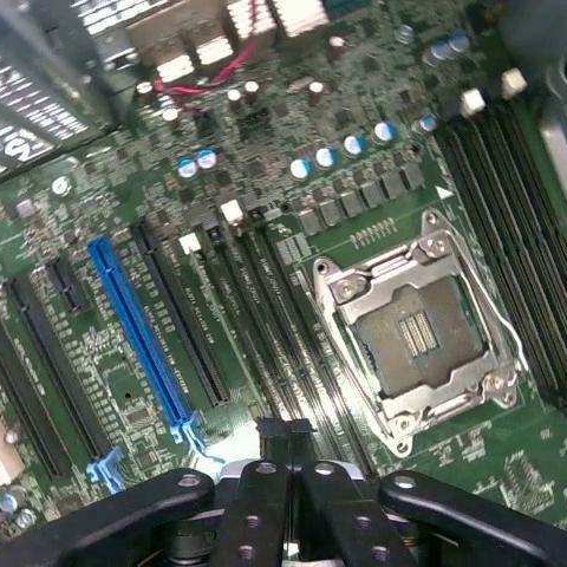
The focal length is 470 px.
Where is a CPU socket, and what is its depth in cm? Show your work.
Position in the image: (417, 330)
Edges: (384, 254), (459, 412)
Size in the image = √((459 − 384)² + (412 − 254)²) = 175 px
Real size ≈ 8.2 cm
Distance = focal length × real size / size in the image = 470 × 8.2 / 175 = 22.0 cm
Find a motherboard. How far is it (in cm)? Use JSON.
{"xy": [328, 239], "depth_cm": 21.5}
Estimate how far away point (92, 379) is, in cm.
21.5
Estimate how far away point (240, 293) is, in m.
0.211
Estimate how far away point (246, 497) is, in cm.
9.3
